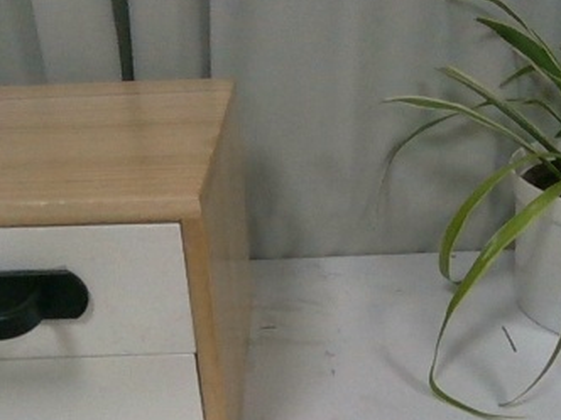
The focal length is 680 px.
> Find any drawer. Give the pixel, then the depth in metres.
[141, 285], 0.348 m
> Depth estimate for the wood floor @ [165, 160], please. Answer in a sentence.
I can't find the wood floor in this picture.
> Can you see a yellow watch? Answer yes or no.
no
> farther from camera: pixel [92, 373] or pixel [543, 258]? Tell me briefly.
Farther: pixel [543, 258]
